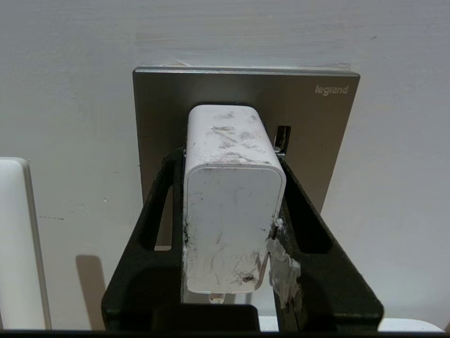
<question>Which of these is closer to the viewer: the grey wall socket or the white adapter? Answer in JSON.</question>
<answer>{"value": "white adapter"}</answer>
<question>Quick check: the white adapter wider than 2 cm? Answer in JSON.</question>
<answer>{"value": true}</answer>
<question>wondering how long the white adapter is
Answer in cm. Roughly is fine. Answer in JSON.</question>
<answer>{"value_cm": 7}</answer>
